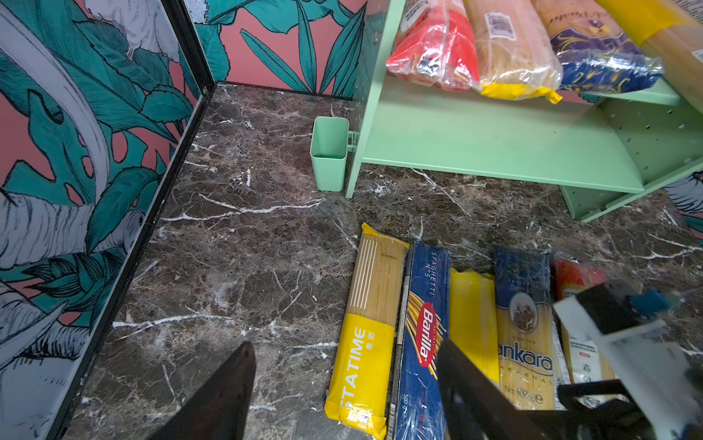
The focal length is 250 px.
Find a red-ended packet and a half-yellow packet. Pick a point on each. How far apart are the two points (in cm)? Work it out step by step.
Red-ended packet: pixel (433, 57), depth ≈ 20.2 cm
Half-yellow packet: pixel (355, 405), depth ≈ 31.8 cm
Gap in the image plane ≈ 35.6 cm
Depth gap = 31.8 − 20.2 = 11.6 cm
Straight-line distance = √(gap in the image plane² + depth gap²) = √(35.6² + 11.6²) = 37.4 cm
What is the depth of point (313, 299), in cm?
40.4
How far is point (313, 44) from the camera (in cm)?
55.7
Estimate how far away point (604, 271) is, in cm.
48.1
